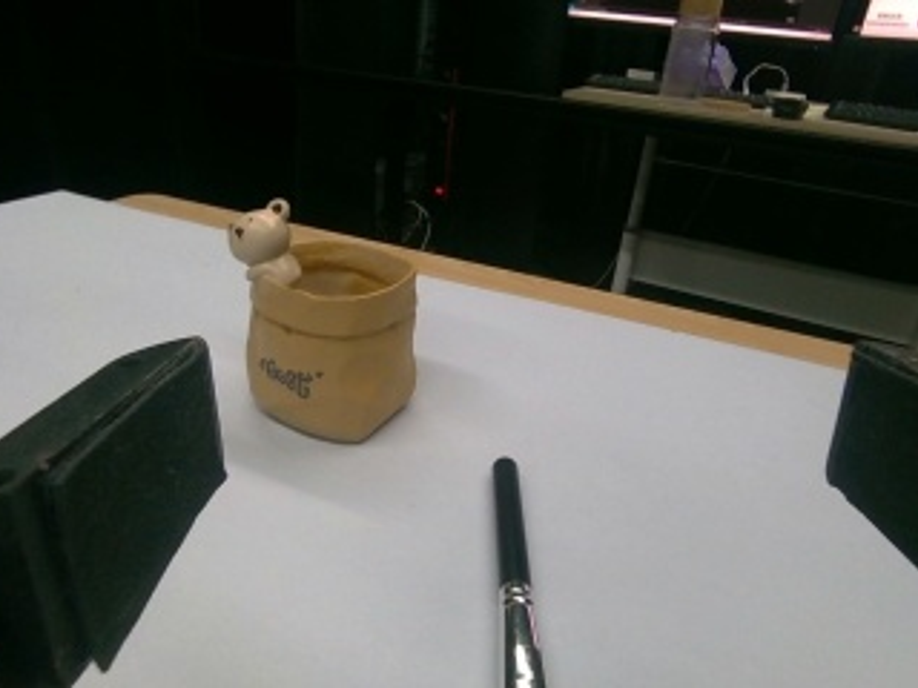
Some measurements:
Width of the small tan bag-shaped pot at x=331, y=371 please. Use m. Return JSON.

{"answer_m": 0.077}

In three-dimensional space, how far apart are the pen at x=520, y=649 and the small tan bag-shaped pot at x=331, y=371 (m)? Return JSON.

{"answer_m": 0.141}

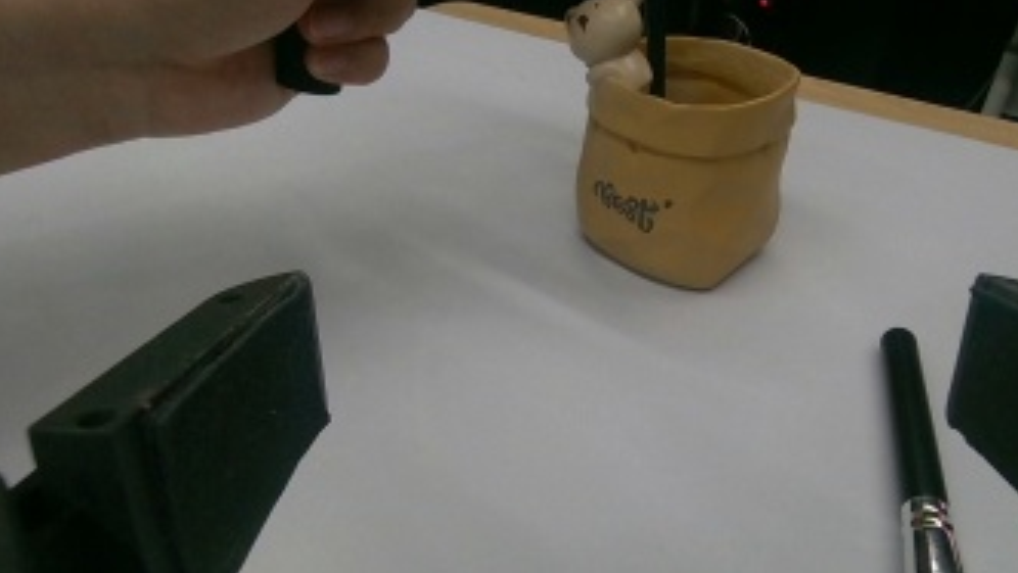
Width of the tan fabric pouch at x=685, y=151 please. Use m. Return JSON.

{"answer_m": 0.073}

